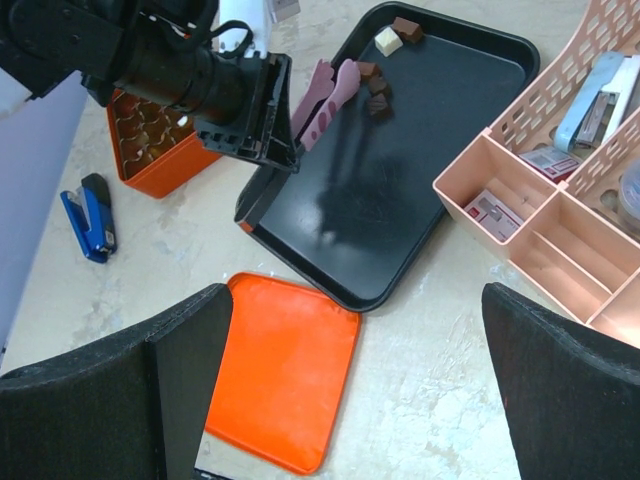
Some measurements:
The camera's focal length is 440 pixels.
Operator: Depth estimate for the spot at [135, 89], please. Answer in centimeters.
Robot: 33.1 centimeters.
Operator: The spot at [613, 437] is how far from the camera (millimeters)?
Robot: The depth is 68 millimeters.
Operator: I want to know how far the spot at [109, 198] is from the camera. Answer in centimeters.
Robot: About 72.0 centimeters.
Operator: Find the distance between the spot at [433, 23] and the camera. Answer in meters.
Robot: That's 0.507 meters.
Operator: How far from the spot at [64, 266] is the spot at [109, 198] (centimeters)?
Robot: About 13.1 centimeters, straight-line.
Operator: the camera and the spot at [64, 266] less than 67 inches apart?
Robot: Yes
